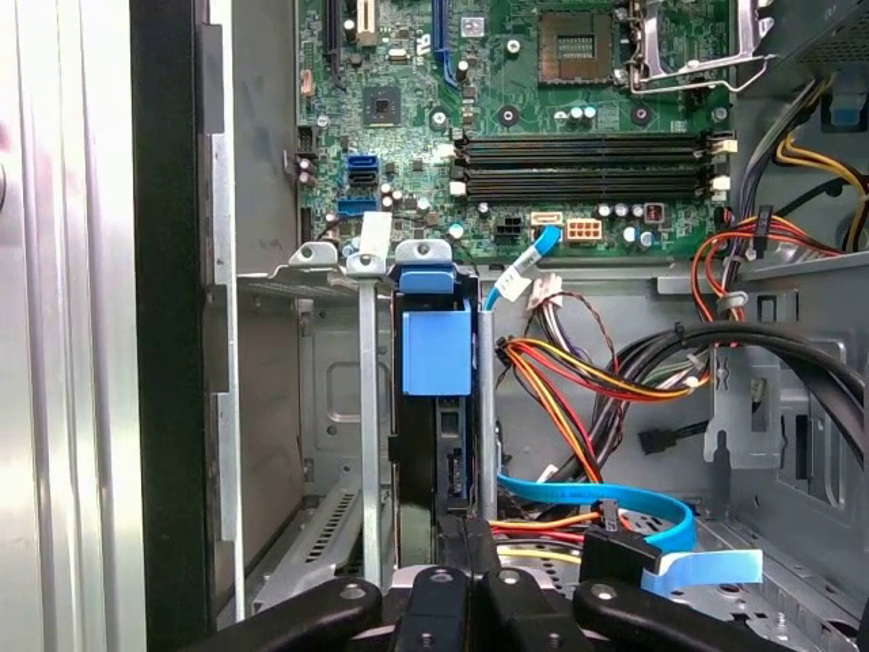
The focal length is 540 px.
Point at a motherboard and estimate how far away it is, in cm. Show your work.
Location: (484, 121)
Opposite edges: (299, 130), (725, 130)
Size in the image = 725 - 299 = 426 px
Real size ≈ 24.0 cm
Distance from the camera = focal length * real size / size in the image = 540 * 24.0 / 426 = 30.4 cm
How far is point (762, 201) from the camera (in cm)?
31.1
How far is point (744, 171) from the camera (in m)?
0.305
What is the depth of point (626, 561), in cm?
11.6
